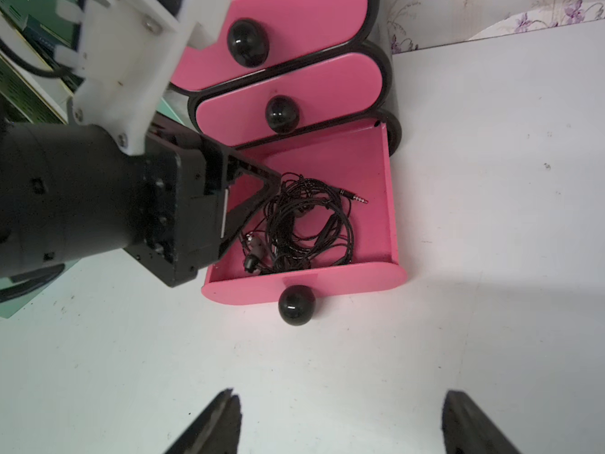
**In the camera's view, which direction should the gripper travel to reach the knob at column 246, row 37, left or right?**
left

**When listing objects in order starting from the image's left edge, does the knob come before or after the gripper?**
before

